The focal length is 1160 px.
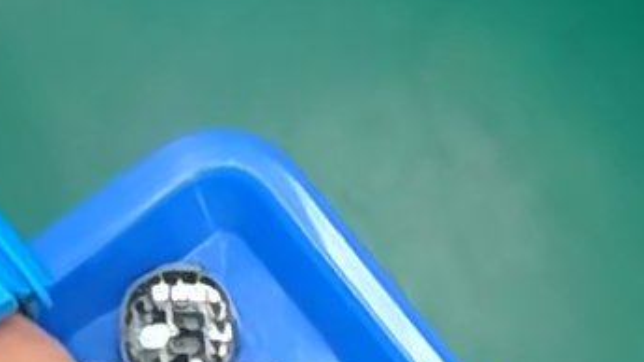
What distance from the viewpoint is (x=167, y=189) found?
24.9 centimetres

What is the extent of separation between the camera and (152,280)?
25.6 centimetres

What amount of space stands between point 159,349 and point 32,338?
54 millimetres

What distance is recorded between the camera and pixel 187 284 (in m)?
0.259

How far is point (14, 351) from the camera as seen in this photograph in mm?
197

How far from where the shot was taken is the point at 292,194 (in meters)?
0.253

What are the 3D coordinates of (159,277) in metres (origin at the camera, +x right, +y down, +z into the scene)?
(-0.036, 0.021, 0.256)

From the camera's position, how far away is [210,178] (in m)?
0.250

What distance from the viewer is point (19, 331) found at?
200 millimetres

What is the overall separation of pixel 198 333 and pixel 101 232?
31 mm

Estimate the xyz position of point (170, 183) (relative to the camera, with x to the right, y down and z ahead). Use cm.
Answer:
(-3.2, 0.1, 24.9)

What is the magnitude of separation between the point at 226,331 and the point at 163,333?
0.55 inches

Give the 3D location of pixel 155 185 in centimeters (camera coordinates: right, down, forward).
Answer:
(-3.6, 0.1, 24.9)

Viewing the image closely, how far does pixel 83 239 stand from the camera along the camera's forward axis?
0.247m

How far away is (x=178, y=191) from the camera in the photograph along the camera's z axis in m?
0.249
